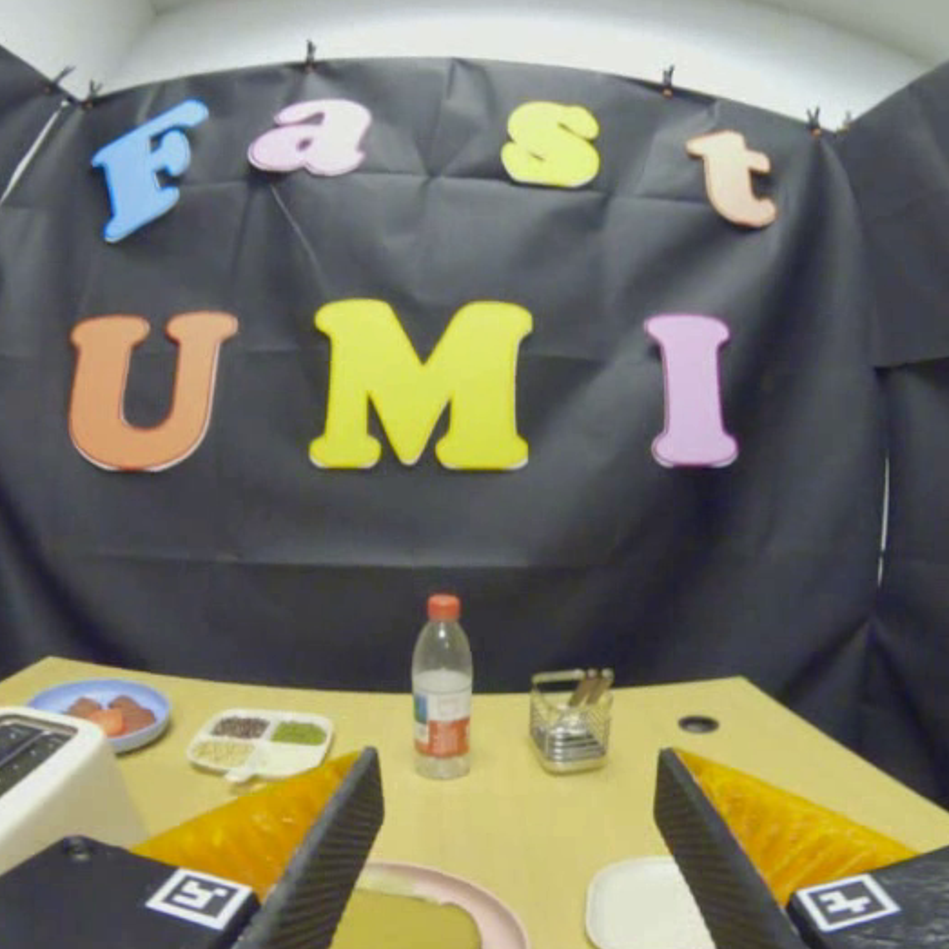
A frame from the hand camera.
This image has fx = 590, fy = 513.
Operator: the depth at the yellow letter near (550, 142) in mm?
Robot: 931
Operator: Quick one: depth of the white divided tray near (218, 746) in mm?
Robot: 522
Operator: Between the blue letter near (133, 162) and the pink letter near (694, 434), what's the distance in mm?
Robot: 1295
